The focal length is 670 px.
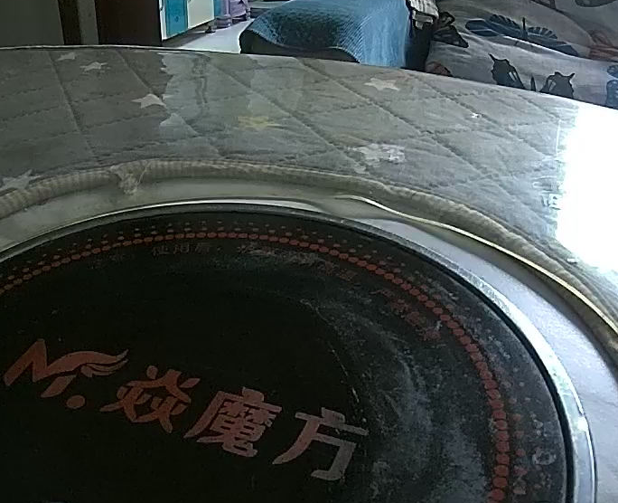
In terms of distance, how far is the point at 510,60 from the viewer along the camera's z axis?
56.42 inches

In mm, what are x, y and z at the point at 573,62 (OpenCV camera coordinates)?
(604, -454, 1425)

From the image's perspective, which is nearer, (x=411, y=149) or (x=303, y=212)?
(x=303, y=212)

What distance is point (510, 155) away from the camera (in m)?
0.340

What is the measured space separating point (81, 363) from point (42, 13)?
254.8 cm

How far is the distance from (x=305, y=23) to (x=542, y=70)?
0.568m

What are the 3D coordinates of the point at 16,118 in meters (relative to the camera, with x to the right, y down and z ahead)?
(-0.185, -0.090, 0.394)

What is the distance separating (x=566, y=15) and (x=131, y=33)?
160.2cm

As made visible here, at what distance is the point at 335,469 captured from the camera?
145 mm

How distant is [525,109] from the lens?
40.6 cm

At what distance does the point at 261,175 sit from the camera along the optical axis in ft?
1.000

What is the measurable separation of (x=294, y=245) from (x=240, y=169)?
6.5cm

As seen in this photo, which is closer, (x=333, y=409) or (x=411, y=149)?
(x=333, y=409)

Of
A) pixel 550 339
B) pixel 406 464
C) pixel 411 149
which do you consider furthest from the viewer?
pixel 411 149

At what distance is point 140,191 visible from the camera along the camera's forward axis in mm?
298

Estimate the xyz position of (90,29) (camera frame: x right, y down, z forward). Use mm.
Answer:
(-812, -864, 2347)

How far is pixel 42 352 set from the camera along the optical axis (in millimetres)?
205

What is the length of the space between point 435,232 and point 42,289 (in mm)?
154

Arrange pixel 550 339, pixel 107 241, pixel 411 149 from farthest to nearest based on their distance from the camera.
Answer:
pixel 411 149
pixel 107 241
pixel 550 339

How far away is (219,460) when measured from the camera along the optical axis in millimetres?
159

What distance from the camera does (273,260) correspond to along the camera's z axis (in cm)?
25.0

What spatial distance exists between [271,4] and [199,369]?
416.7 centimetres

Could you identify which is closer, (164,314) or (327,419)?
(327,419)
